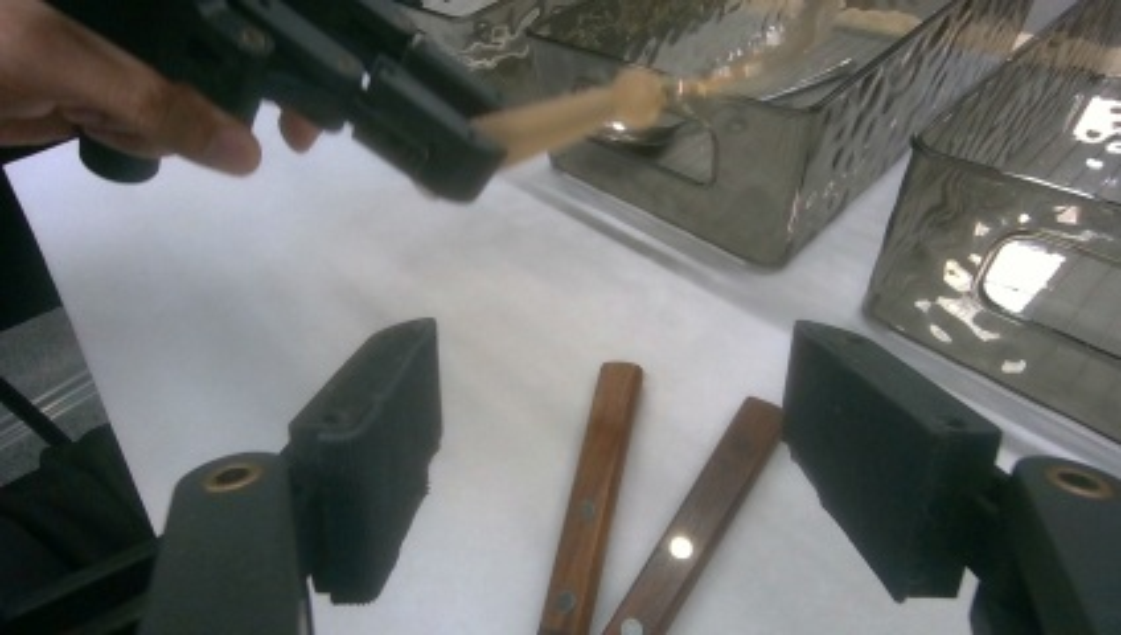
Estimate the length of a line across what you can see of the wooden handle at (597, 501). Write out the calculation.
Real size ≈ 1.5 cm
Edge pixels: (569, 495), (615, 505)
Apparent size = √((615 - 569)² + (505 - 495)²) = 47 px
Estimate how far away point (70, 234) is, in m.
0.346
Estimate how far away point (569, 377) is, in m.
0.227
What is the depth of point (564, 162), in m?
0.318
